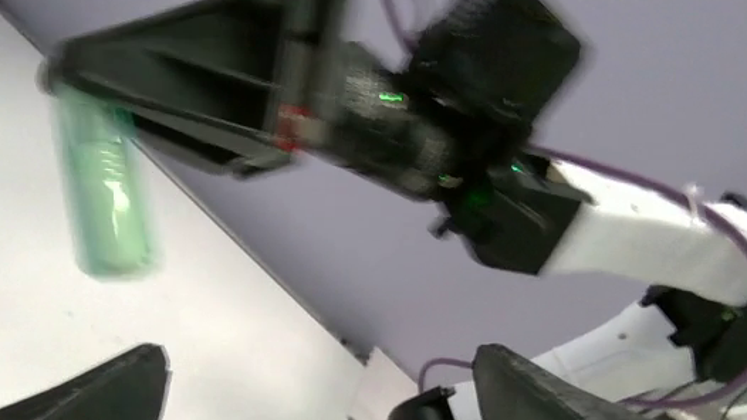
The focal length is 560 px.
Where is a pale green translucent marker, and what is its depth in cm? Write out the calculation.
Position in the image: (105, 203)
Edge pixels: (87, 95), (119, 276)
Span in the image = √((119 - 87)² + (276 - 95)²) = 184 px
Actual span ≈ 6.8 cm
Distance from the camera = focal length × actual span / span in the image = 560 × 6.8 / 184 = 20.7 cm
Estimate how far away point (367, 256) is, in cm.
78.1
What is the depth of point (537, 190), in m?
0.306
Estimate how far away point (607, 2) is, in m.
0.609
